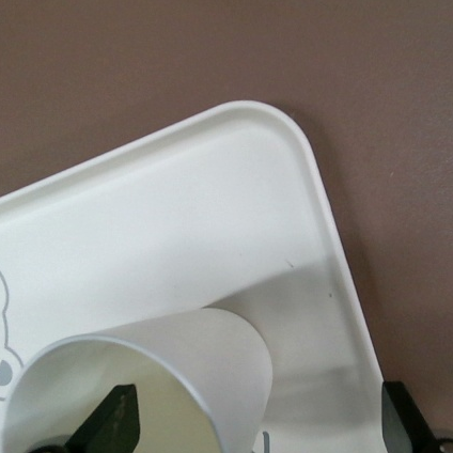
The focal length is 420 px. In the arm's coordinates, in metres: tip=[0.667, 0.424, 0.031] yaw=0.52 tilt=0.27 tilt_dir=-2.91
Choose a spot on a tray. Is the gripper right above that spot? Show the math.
Tray: pixel (156, 216)
Where the gripper would land: (259, 389)
Error right in the picture ≈ -0.060 m
Error up in the picture ≈ 0.070 m
Picture right, in the arm's axes = (cos(yaw), sin(yaw)) = (cos(0.52), sin(0.52)) = (0.868, 0.497)
Picture up, in the arm's axes = (-sin(yaw), cos(yaw)) = (-0.497, 0.868)
Move = error right * picture right + error up * picture up = -0.060 * (0.868, 0.497) + 0.070 * (-0.497, 0.868) = (-0.087, 0.031) m
Goal = tip + move = (0.667, 0.424) + (-0.087, 0.031) = (0.580, 0.455) m
Distance to move = sqrt((-0.087)^2 + 0.031^2) = 0.092 m
Lined up (within 0.02 m)? 0.092 >= 0.02, so no
